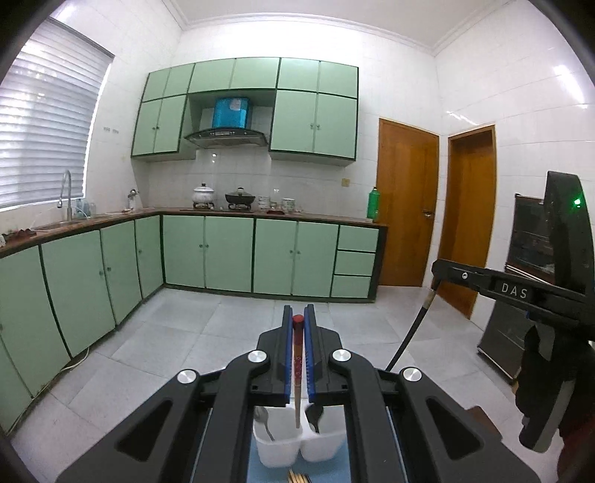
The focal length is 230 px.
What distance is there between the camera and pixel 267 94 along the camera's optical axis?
178.9 centimetres

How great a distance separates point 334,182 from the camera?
7.631 feet

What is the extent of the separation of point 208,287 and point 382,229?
1.68 m

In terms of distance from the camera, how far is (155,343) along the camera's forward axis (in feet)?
3.90

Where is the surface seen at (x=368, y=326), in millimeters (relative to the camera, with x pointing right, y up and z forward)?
(578, -589, 1712)

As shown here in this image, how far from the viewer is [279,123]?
69.58 inches

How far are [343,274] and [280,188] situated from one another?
1086 millimetres

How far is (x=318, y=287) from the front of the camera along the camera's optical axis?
2051mm

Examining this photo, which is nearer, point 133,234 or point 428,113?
point 133,234

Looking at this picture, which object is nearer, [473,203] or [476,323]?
[476,323]

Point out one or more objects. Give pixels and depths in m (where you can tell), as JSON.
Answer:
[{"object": "white holder", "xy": [298, 446], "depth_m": 0.247}, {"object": "red chopstick", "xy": [296, 372]}]

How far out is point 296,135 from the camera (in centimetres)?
180.0

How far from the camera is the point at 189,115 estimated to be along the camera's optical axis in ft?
5.94

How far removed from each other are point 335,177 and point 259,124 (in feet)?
3.30

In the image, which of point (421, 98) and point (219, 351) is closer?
point (219, 351)

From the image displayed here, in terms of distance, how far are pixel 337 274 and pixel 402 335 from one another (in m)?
0.79

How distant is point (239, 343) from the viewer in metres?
1.37

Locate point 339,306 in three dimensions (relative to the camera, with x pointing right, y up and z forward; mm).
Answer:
(388, -490, 2032)
